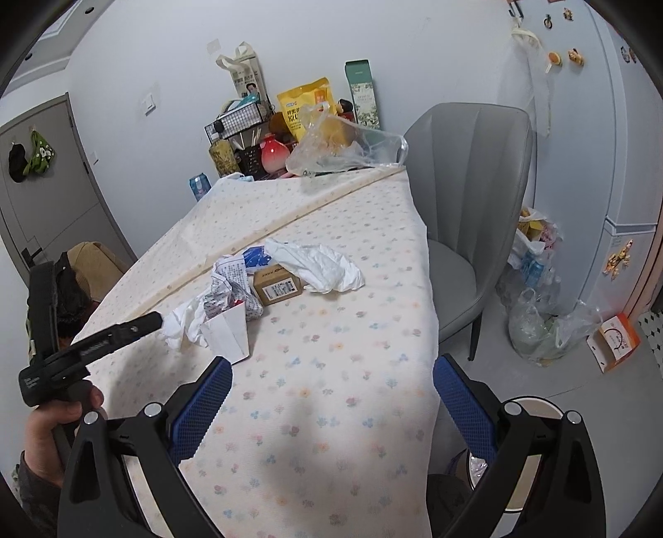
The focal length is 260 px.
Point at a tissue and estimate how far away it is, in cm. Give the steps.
Location: (323, 267)
Edges: (278, 263), (361, 273)
Size in the image = √((361 − 278)² + (273 − 263)²) = 84 px
True size ≈ 8.3 cm
Distance = focal length × true size ÷ size in the image = 260 × 8.3 ÷ 84 = 25.7 cm
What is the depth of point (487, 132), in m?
0.473
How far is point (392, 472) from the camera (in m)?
0.123
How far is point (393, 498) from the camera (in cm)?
10.9
